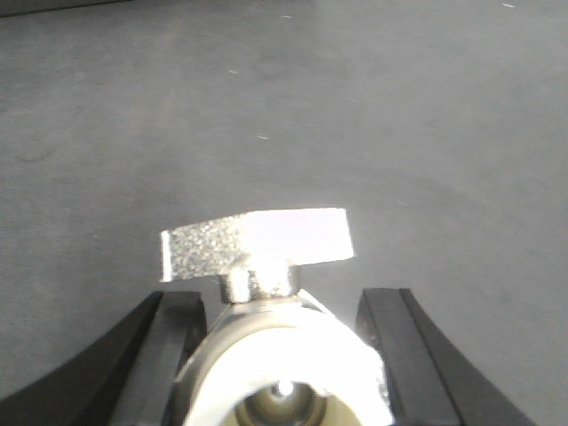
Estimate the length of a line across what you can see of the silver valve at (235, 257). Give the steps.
Actual size ≈ 4.8 cm
Edges: (163, 268), (351, 242)
Size in the image = √((351 - 163)² + (268 - 242)²) = 190 px
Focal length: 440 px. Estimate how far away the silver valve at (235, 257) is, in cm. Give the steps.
Depth = focal length · actual size / size in the image = 440 · 4.8 / 190 = 11.1 cm
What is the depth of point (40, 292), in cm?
41.3
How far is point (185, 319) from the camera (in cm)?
10.2
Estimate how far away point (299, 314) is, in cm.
9.4
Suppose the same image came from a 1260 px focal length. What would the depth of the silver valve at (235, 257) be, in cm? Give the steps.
Depth = focal length · actual size / size in the image = 1260 · 4.8 / 190 = 31.8 cm
